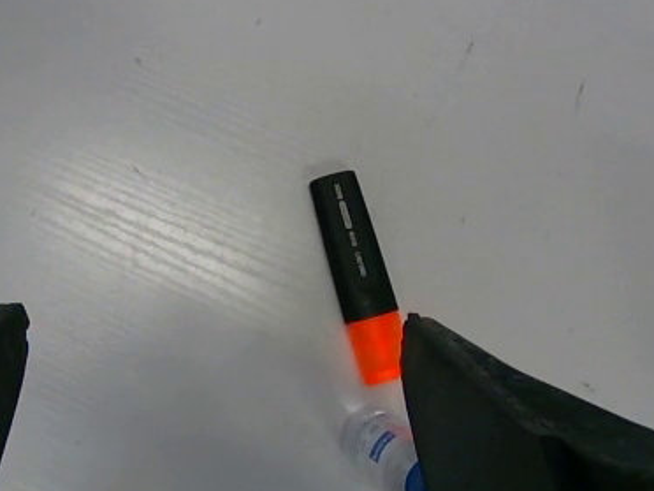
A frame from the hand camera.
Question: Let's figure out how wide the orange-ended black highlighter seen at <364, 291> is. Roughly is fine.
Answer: Best guess: 1 in.

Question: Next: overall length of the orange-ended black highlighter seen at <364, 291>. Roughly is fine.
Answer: It comes to about 4 in.

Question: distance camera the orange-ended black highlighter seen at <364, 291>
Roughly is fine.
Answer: Close to 13 in.

